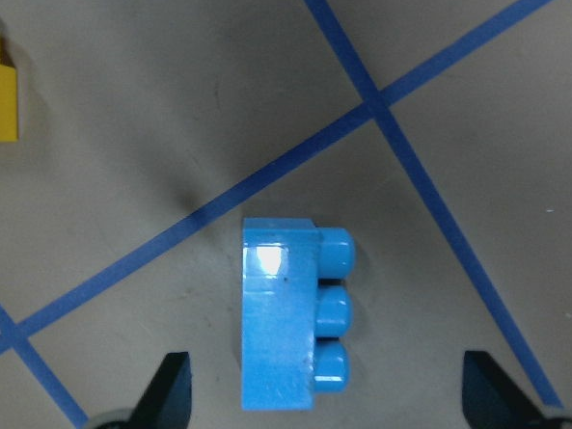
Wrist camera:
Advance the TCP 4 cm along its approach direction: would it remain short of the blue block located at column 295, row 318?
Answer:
Yep
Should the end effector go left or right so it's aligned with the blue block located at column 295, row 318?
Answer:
Left
